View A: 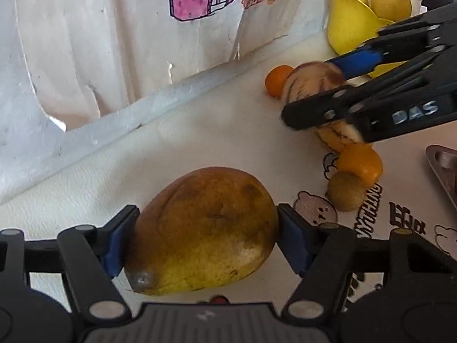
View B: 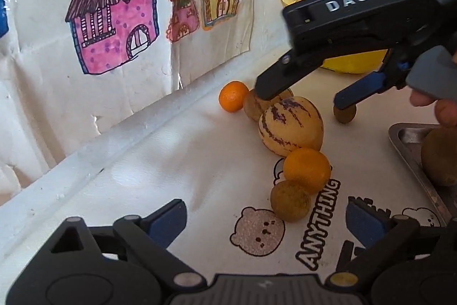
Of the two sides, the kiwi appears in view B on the right.
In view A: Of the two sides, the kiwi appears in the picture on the right.
